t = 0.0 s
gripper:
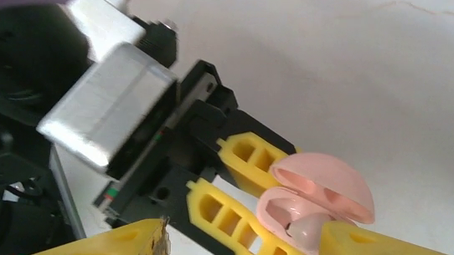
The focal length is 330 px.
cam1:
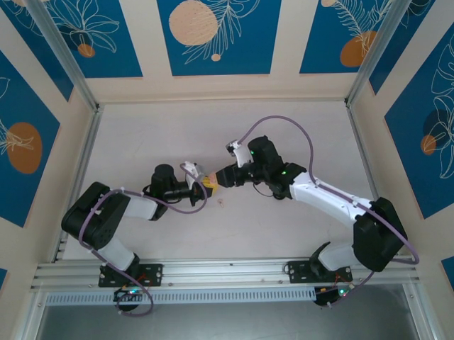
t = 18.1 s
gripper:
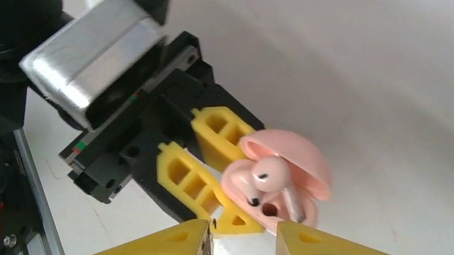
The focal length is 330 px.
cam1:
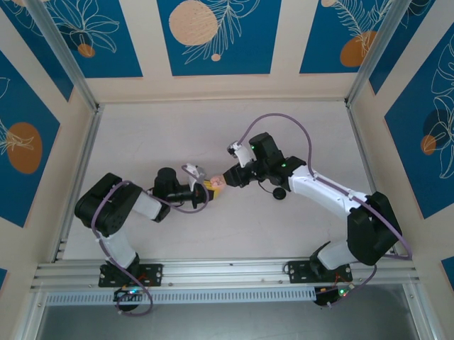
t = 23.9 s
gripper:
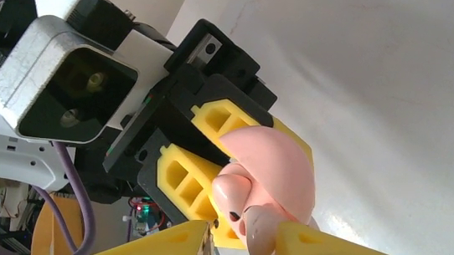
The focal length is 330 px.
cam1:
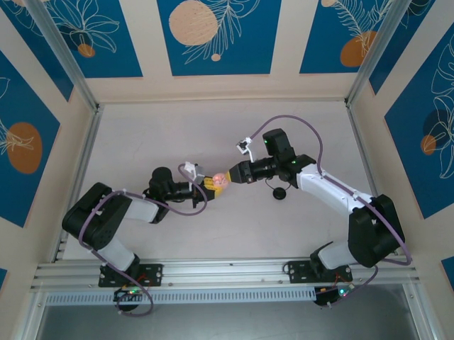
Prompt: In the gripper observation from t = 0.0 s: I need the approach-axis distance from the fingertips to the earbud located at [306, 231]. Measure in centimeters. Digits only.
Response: 3.2

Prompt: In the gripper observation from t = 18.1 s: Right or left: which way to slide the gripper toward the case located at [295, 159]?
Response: right

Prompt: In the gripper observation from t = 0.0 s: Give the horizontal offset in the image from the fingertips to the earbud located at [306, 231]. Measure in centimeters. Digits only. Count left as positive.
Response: -2.6

